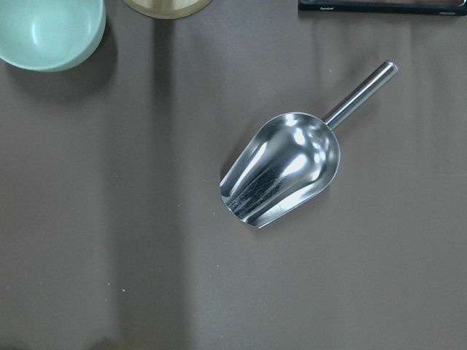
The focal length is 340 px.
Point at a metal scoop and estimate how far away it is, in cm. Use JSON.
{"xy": [287, 164], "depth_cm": 38.7}
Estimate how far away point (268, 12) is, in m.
0.410
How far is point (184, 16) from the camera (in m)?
0.406
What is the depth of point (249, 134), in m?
0.411
